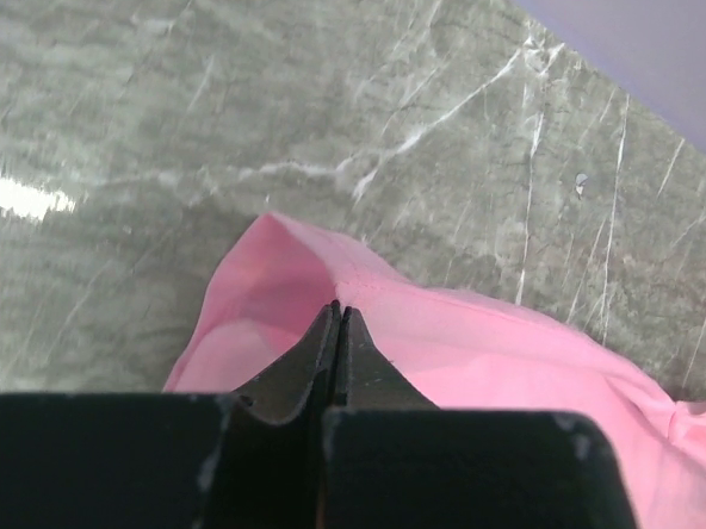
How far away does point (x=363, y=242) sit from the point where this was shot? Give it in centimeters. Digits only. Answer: 26
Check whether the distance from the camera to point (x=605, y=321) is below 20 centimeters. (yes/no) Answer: No
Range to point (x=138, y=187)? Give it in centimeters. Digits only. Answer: 20
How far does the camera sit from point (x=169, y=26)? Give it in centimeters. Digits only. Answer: 21
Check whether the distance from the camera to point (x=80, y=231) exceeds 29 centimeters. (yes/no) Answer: No
